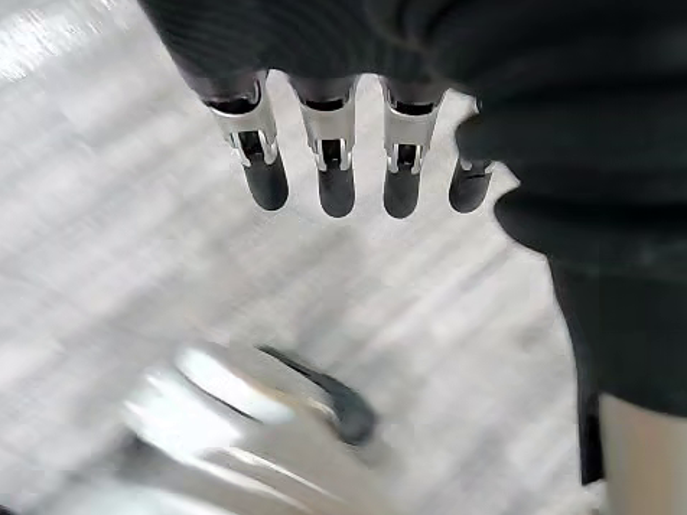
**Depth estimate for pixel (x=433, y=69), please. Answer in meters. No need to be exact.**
about 0.07 meters

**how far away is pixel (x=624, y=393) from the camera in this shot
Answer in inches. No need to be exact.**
about 3 inches

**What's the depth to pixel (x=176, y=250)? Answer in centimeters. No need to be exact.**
about 57 centimeters

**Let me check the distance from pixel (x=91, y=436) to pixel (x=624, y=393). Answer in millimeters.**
about 606 millimeters

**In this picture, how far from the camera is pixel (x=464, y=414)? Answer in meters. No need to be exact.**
about 0.59 meters

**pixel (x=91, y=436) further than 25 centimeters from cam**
yes

